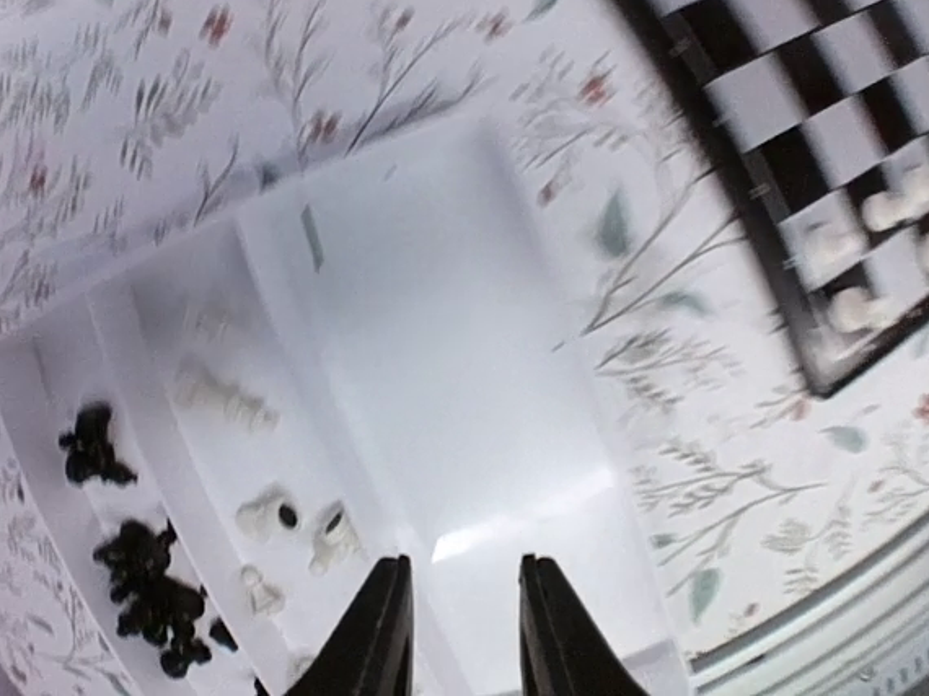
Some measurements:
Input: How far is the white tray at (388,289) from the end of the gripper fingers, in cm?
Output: My estimate: 14.2 cm.
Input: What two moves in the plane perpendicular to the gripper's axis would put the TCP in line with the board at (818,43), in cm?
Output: The alignment correction needed for the board at (818,43) in the tool frame is 15.3 cm to the right and 10.5 cm up.
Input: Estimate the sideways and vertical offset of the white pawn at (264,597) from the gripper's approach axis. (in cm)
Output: You'd move 9.6 cm to the left and 13.9 cm down.
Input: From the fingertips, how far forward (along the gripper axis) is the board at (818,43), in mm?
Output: 158 mm ahead.
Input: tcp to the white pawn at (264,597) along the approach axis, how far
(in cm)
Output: Close to 8.1 cm.
